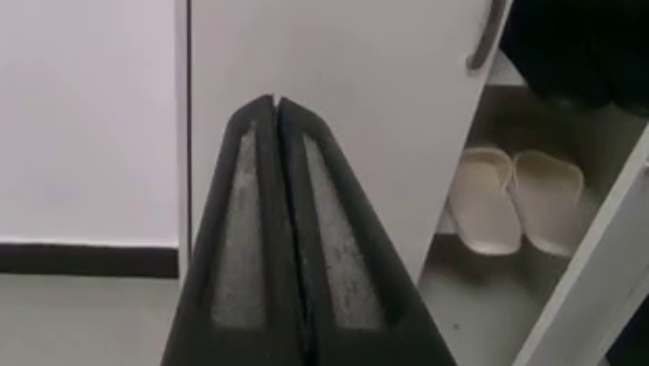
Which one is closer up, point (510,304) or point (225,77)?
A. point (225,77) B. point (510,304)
A.
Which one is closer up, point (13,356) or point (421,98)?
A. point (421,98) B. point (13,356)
A.
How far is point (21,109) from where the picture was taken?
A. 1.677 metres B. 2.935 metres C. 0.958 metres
C.
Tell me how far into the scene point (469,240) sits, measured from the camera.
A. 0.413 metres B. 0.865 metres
B.
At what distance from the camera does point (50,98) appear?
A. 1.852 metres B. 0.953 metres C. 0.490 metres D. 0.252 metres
B.
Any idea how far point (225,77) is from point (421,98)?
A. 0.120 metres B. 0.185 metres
B.
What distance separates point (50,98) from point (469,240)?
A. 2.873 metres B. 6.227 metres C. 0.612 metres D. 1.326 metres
C.
